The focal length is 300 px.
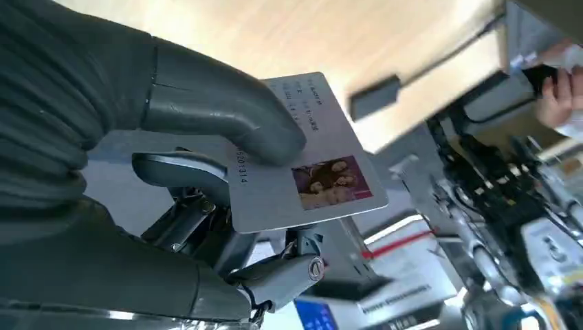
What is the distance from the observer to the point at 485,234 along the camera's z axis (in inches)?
69.97

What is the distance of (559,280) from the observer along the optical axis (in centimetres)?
151.8

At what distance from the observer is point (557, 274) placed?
152.2cm
